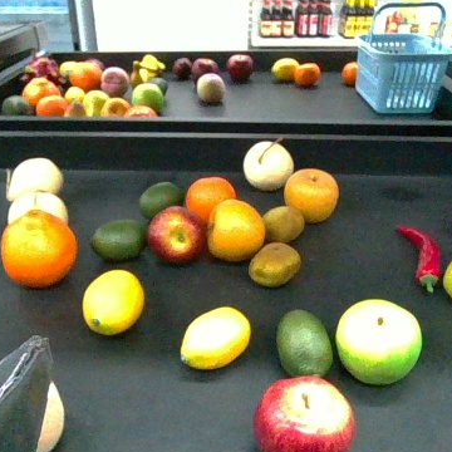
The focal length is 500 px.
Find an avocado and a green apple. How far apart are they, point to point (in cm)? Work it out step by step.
Avocado: pixel (303, 343), depth ~ 52.4 cm
Green apple: pixel (377, 340), depth ~ 50.6 cm
Gap across the image ~ 7.2 cm
Depth gap = 52.4 - 50.6 = 1.8 cm
Straight-line distance = sqrt(gap across the image**2 + depth gap**2) = sqrt(7.2**2 + 1.8**2) = 7.4 cm
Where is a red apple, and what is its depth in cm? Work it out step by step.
Location: (303, 425)
Opposite edges: (254, 428), (354, 428)
Span in pixels = 354 - 254 = 100 px
Real span ~ 8.3 cm
Distance = focal length * real span / span in pixels = 500 * 8.3 / 100 = 41.5 cm
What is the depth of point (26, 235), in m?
0.640
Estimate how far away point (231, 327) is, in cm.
54.7
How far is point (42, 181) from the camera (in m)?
0.847
